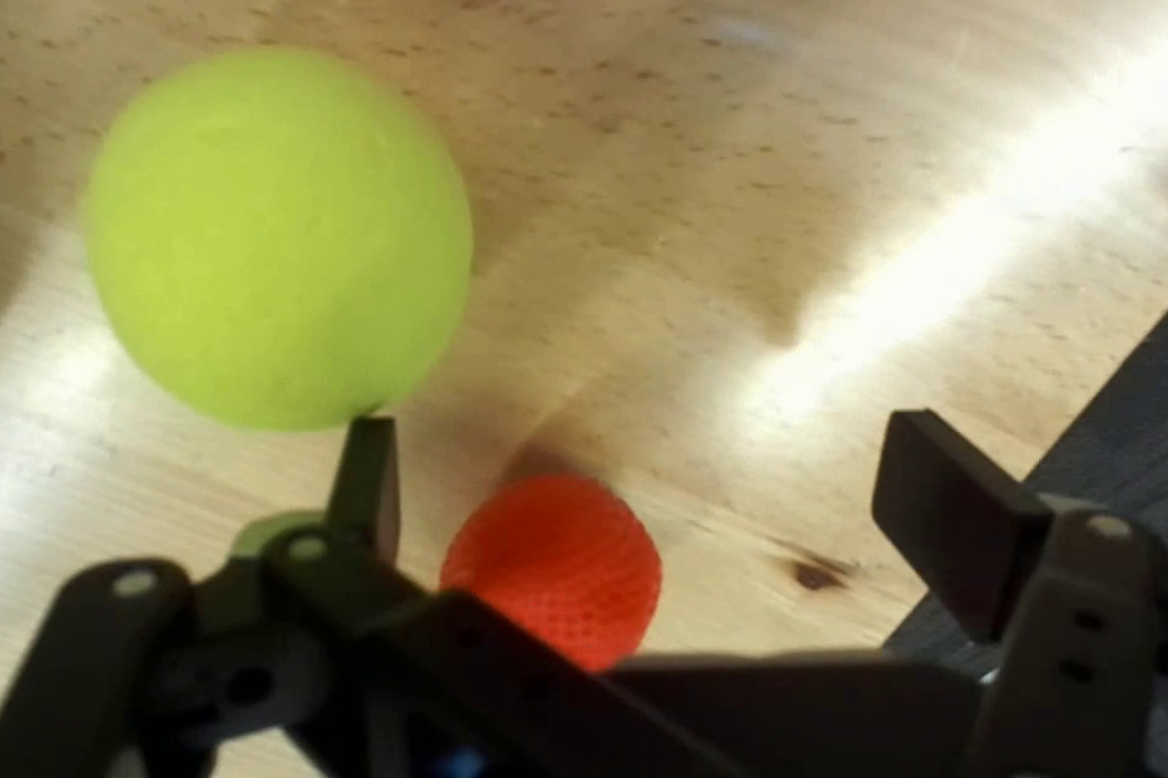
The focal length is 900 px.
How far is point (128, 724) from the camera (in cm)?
8.5
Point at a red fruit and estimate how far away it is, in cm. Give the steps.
Pixel: (560, 555)
Edges: (477, 508), (656, 610)
Span in the image = √((656 − 477)² + (610 − 508)²) = 206 px
True span ≈ 4.1 cm
Distance from the camera = focal length × true span ÷ span in the image = 900 × 4.1 ÷ 206 = 17.9 cm
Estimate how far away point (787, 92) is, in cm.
16.3
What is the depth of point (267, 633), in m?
0.102
